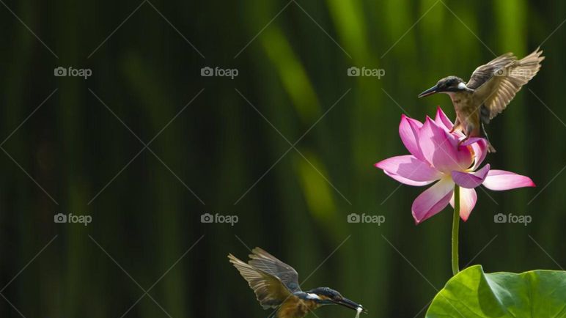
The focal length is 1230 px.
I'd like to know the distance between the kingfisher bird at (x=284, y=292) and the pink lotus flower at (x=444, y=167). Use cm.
About 29.6 cm.
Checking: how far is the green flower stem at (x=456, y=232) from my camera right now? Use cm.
About 171.5 cm.
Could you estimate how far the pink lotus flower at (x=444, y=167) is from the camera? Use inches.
About 68.5 in.
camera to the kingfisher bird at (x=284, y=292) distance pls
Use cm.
About 164.1 cm.
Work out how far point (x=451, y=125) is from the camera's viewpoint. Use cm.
About 176.6 cm.
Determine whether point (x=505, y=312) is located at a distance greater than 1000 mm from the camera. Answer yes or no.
Yes.
